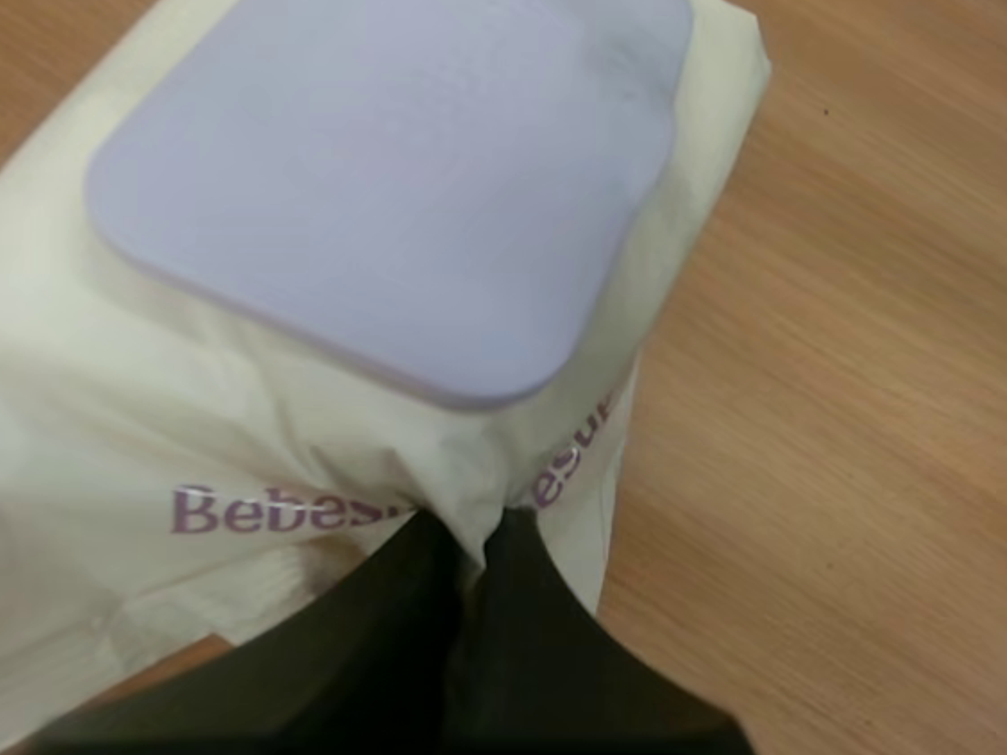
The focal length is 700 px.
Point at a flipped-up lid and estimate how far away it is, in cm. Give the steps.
Location: (401, 161)
Edges: (214, 28), (627, 229)
Size in the image = √((627 − 214)² + (229 − 28)²) = 459 px
Physical size ≈ 7.9 cm
Distance = focal length × physical size / size in the image = 700 × 7.9 / 459 = 12.0 cm
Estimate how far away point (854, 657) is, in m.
0.179
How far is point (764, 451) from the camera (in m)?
0.201
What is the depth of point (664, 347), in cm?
20.8
